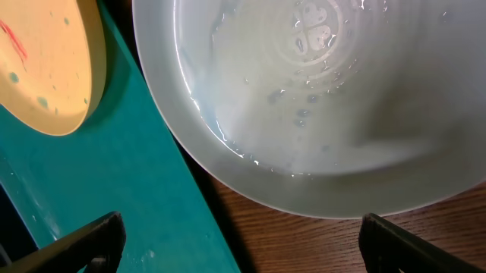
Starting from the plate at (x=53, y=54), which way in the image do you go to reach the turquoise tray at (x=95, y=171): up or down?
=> Down
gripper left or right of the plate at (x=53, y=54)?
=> Right
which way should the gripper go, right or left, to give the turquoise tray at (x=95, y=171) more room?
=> Right
